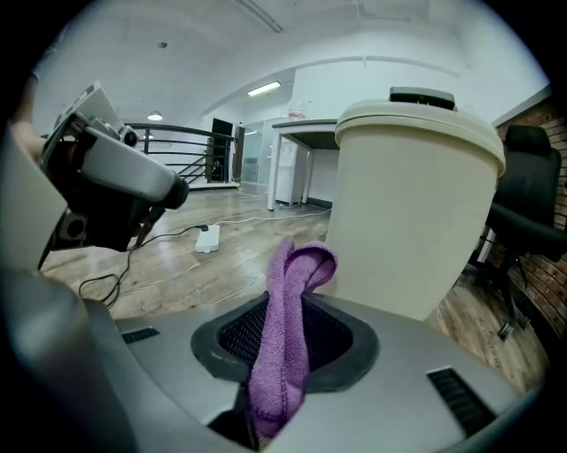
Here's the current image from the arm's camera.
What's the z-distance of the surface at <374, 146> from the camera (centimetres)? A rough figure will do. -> 11
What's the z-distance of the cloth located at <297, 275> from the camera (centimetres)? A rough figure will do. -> 10
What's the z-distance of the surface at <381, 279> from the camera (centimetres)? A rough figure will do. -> 12
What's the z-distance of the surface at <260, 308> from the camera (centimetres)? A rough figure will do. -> 8
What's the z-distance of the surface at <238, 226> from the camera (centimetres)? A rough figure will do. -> 77
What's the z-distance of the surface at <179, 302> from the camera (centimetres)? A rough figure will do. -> 26
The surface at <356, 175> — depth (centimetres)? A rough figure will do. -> 13
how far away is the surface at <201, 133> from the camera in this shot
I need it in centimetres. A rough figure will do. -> 174
